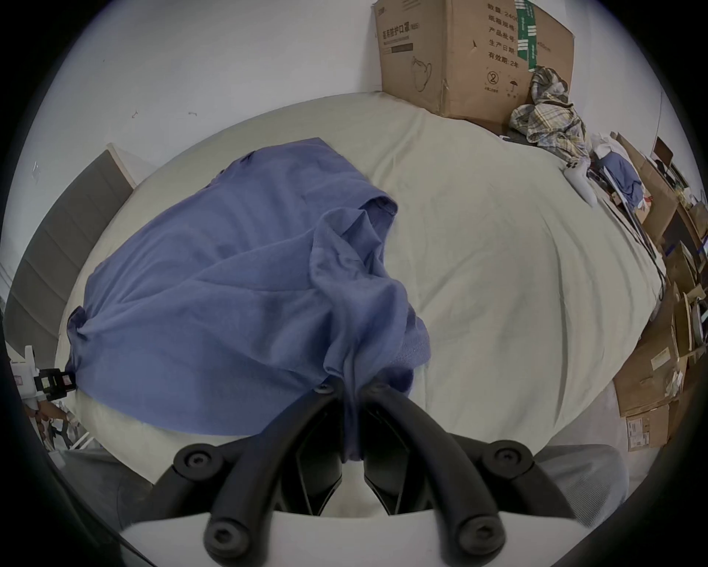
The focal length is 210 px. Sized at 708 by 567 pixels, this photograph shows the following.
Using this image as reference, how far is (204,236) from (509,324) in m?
0.318

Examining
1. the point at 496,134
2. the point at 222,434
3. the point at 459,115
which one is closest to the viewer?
the point at 222,434

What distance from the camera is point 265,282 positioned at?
0.536 feet

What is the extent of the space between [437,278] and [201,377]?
0.213 meters

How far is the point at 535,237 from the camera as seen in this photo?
16.4cm

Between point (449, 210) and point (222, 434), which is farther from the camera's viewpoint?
point (449, 210)

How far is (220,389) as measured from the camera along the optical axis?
0.428 ft

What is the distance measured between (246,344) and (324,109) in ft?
2.279

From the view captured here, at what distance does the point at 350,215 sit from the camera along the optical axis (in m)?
0.173

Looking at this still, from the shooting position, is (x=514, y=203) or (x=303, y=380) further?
(x=514, y=203)

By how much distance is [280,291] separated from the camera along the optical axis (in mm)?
160

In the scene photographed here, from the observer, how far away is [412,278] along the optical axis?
16.6 cm

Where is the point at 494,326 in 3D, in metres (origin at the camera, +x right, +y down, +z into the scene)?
(0.110, 0.034, 0.139)

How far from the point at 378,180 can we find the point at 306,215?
0.098m

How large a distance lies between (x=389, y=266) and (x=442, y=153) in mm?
227

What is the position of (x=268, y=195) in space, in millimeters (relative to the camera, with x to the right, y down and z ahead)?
(-99, -102, 217)

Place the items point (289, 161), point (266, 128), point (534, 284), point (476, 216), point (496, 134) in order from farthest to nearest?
point (266, 128) → point (496, 134) → point (289, 161) → point (476, 216) → point (534, 284)

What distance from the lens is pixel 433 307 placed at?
5.93 inches

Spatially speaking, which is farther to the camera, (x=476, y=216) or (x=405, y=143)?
(x=405, y=143)

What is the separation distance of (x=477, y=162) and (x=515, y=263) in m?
0.191

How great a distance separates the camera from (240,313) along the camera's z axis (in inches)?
5.97

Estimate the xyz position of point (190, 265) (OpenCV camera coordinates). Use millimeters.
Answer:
(-181, -20, 185)

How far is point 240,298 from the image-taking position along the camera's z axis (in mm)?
155
